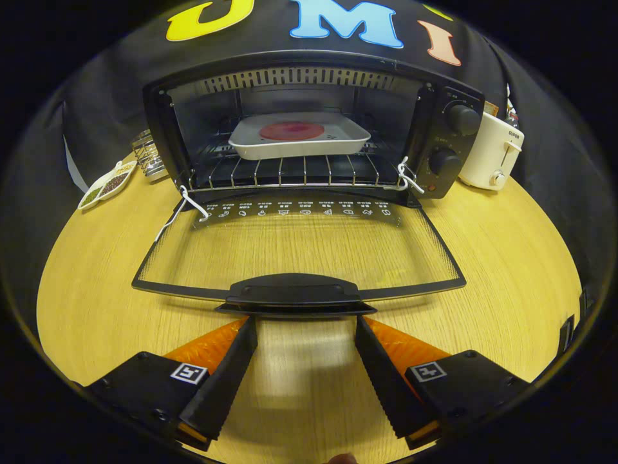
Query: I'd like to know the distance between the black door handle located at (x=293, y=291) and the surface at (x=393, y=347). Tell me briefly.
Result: Best guess: 7.1cm.
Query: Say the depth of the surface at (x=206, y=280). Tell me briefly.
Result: The surface at (x=206, y=280) sits about 17.5cm away.
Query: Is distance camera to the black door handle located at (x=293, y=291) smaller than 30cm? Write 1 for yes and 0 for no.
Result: 1
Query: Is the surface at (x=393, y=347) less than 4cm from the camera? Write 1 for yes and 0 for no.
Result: 0
